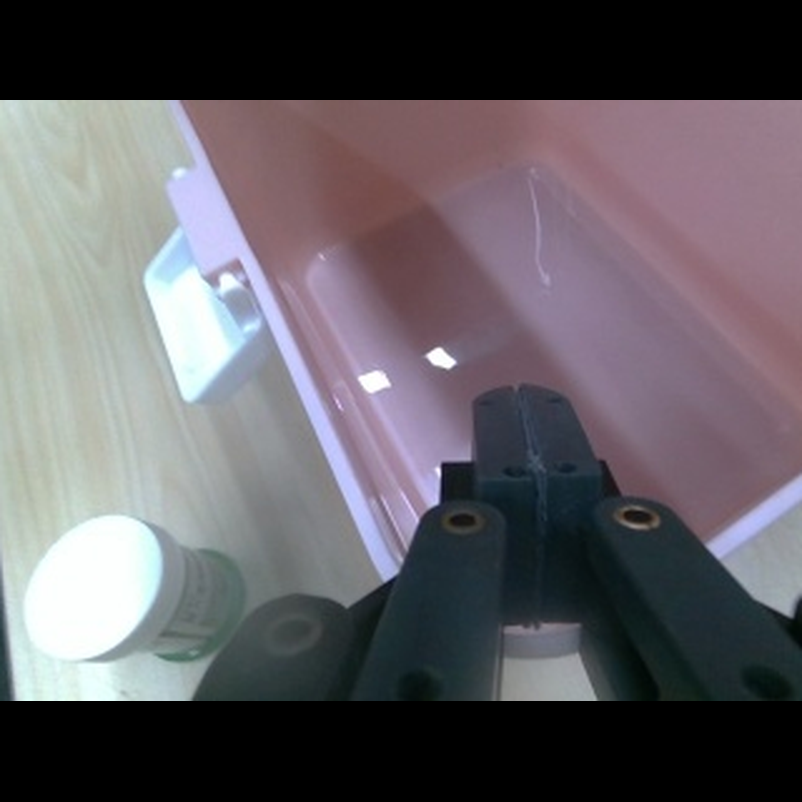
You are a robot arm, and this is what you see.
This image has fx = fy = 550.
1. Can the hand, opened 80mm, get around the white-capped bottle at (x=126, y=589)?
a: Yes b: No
a
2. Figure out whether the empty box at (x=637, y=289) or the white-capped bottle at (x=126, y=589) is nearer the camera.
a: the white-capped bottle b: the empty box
a
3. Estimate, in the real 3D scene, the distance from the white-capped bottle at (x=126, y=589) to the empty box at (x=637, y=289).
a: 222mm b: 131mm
a
